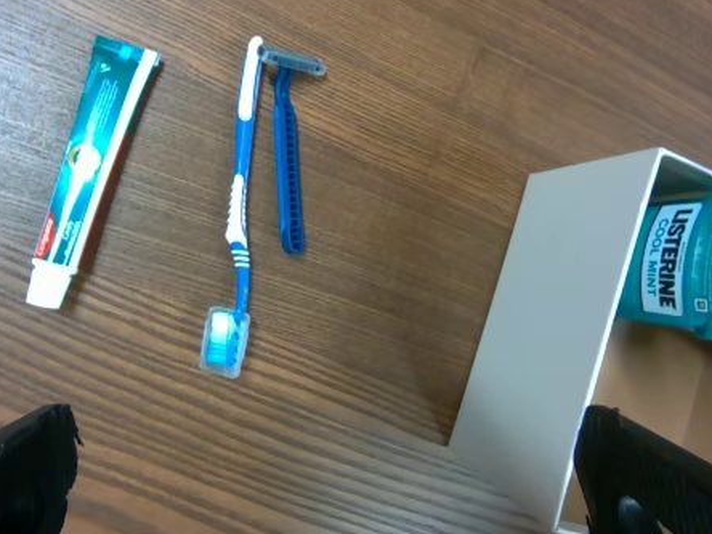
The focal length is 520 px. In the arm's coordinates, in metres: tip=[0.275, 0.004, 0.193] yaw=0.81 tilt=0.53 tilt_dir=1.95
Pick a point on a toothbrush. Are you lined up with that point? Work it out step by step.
Toothbrush: pixel (226, 327)
Where the gripper would land: (242, 315)
Gap right in the image ≈ -0.009 m
Gap up in the image ≈ -0.006 m
Image right, in the arm's axes = (cos(yaw), sin(yaw)) = (cos(0.81), sin(0.81)) = (0.689, 0.724)
Image up, in the arm's axes = (-sin(yaw), cos(yaw)) = (-0.724, 0.689)
Move = gap right × image right + gap up × image up = -0.009 × (0.689, 0.724) + (-0.006) × (-0.724, 0.689) = (-0.002, -0.011) m
Target = tip + move = (0.275, 0.004) + (-0.002, -0.011) = (0.273, -0.007) m
Distance to move = √((-0.002)² + (-0.011)²) = 0.011 m
Lined up (within 0.02 m)? 0.011 < 0.02, so yes
